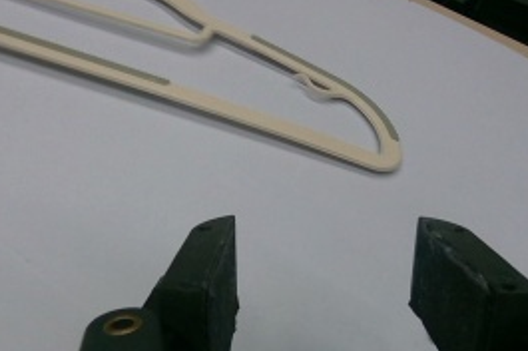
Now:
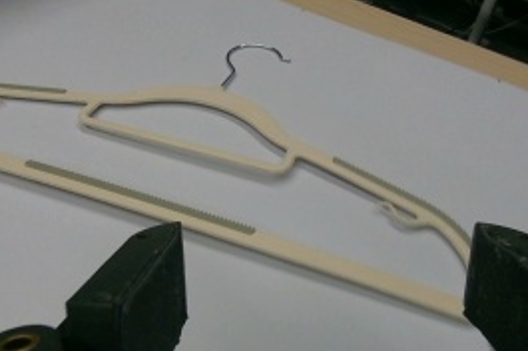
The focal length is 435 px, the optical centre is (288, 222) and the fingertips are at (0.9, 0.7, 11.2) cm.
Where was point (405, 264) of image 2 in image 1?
[318, 124]
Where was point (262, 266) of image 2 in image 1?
[175, 114]
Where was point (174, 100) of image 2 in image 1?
out of view
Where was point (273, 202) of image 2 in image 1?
[189, 66]
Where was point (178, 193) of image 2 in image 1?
[87, 48]
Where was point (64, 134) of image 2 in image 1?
out of view
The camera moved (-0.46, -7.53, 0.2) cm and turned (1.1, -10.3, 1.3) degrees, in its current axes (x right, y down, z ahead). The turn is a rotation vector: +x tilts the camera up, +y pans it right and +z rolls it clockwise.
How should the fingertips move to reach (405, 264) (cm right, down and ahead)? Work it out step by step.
Same point in image 1: (318, 124)
Lens distortion: small
With the camera's turn undone = (318, 124) rotated by (-1.1, 10.3, -1.3) degrees = (396, 129)
Parallax in y = 129 - 264 = -135 px
Pixels from centre = 129 - 222 = -93 px
Depth = (focal length * move down - pixels from centre * move ahead) / parallax = (435 * (-7.53) - (-93) * 0.2) / (-135) = (-3275.55 - (-18.6)) / (-135) = -3256.95 / (-135) = 24.1 cm
Right of the camera = (x - centre x) * depth / focal length = (405 - 288) * 24.1 / 435 = 6.5 cm
Down from the camera = (y - centre y) * depth / focal length = (264 - 222) * 24.1 / 435 = 2.3 cm
From the fingertips = (right, down, depth) - fingertips = (6.5, 2.3, 24.1) - (0.9, 0.7, 11.2) = (5.6, 1.6, 12.9) cm
Is that point where the fingertips would close? no
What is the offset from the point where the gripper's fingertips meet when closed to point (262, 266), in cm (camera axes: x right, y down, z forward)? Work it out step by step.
Same point in image 1: (175, 114)
Lens distortion: small
With the camera's turn undone = (175, 114) rotated by (-1.1, 10.3, -1.3) degrees = (254, 128)
Parallax in y = 128 - 266 = -138 px
Pixels from centre = 128 - 222 = -94 px
Depth = (focal length * move down - pixels from centre * move ahead) / parallax = (435 * (-7.53) - (-94) * 0.2) / (-138) = (-3275.55 - (-18.8)) / (-138) = -3256.75 / (-138) = 23.6 cm
Right of the camera = (x - centre x) * depth / focal length = (262 - 288) * 23.6 / 435 = -1.4 cm
Down from the camera = (y - centre y) * depth / focal length = (266 - 222) * 23.6 / 435 = 2.4 cm
From the fingertips = (right, down, depth) - fingertips = (-1.4, 2.4, 23.6) - (0.9, 0.7, 11.2) = (-2.3, 1.7, 12.4) cm
Is that point where the fingertips would close? no
